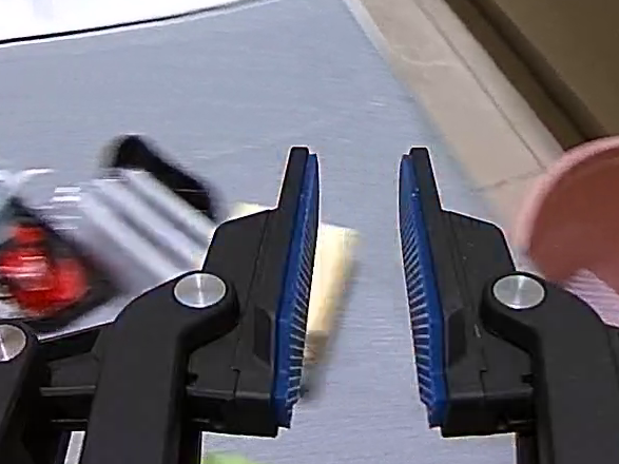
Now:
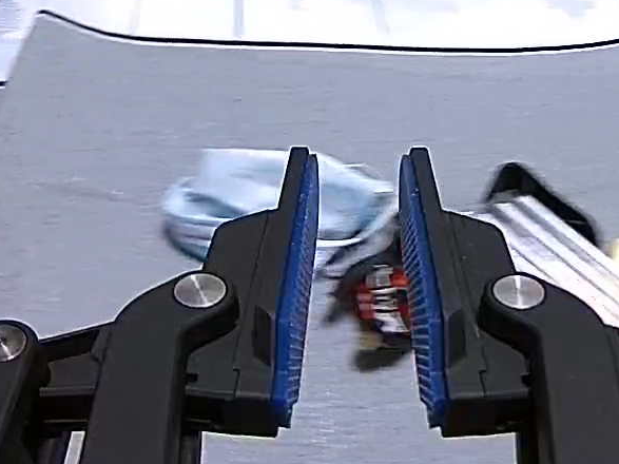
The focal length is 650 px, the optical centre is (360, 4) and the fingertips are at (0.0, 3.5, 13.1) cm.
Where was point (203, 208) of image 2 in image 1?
out of view
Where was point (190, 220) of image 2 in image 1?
out of view
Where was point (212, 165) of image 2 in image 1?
out of view
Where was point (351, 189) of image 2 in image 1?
out of view
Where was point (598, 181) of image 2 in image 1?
[247, 142]
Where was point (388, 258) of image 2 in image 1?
[4, 247]
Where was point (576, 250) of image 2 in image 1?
[175, 221]
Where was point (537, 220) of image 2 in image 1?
[139, 195]
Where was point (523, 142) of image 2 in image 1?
[171, 111]
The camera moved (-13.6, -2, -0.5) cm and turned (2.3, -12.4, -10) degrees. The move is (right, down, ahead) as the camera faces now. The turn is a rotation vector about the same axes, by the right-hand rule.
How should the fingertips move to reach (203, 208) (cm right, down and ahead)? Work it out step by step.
In image 1: out of view, so can't triangulate
Depth ≈ 27.7 cm
Right of the camera ≈ -7.1 cm
Down from the camera ≈ 9.2 cm
From the fingertips = (right, down, depth) - fingertips = (-7.1, 9.2, 27.7) - (0.0, 3.5, 13.1) = (-7.1, 5.7, 14.6) cm
Would the fingertips close on that exact spot? no
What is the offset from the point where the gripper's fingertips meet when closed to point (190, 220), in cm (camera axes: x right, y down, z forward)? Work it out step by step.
In image 1: out of view, so can't triangulate
Depth ≈ 27.3 cm
Right of the camera ≈ -7.6 cm
Down from the camera ≈ 9.7 cm
From the fingertips = (right, down, depth) - fingertips = (-7.6, 9.7, 27.3) - (0.0, 3.5, 13.1) = (-7.6, 6.2, 14.2) cm
Would the fingertips close on that exact spot? no
